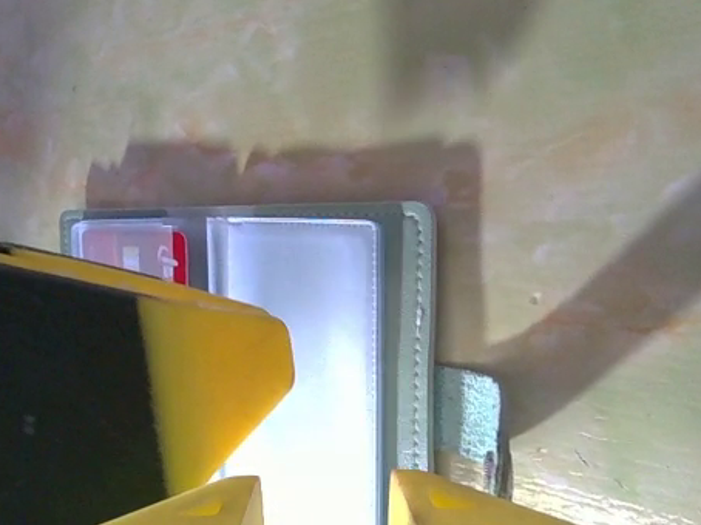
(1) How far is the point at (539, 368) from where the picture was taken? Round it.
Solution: approximately 14 centimeters
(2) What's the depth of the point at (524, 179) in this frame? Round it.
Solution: approximately 14 centimeters
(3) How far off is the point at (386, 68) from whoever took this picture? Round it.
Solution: approximately 16 centimeters
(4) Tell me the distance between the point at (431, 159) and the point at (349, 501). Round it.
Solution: approximately 9 centimeters
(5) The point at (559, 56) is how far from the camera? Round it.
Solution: approximately 13 centimeters
